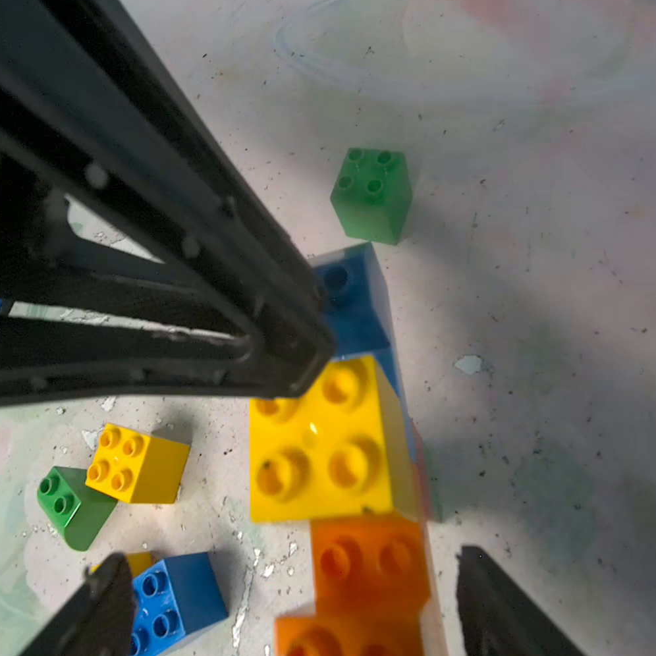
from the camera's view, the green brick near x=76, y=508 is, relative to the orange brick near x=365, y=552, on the left.
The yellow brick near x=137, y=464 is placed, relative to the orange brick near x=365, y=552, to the left in this shot.
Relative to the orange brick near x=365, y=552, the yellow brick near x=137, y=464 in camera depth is farther.
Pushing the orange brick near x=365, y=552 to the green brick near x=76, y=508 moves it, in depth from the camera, farther
